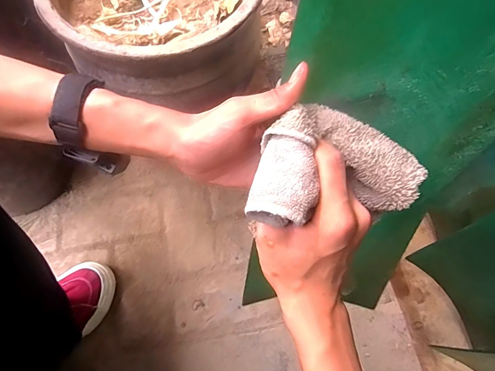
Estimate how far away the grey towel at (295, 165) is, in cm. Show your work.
Edge pixels: (254, 175), (428, 174)
Physical span ≈ 13.2 cm
Span in pixels = √((428 - 254)² + (175 - 174)²) = 174 px
Focal length ≈ 330 px
Distance from the camera = focal length · physical span / span in pixels = 330 · 13.2 / 174 = 25.0 cm
